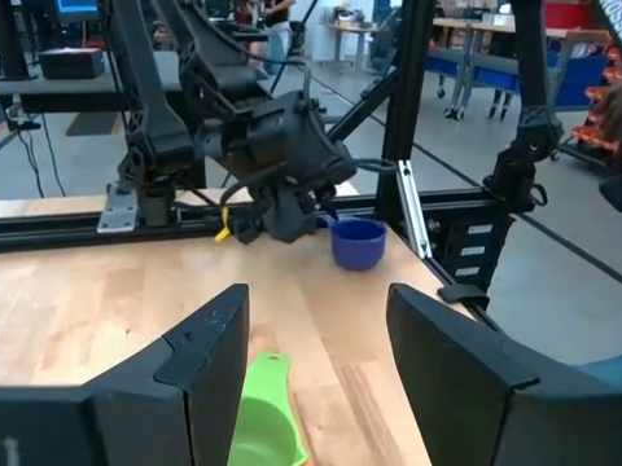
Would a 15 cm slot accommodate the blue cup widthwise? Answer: yes
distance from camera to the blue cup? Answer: 59.0 cm
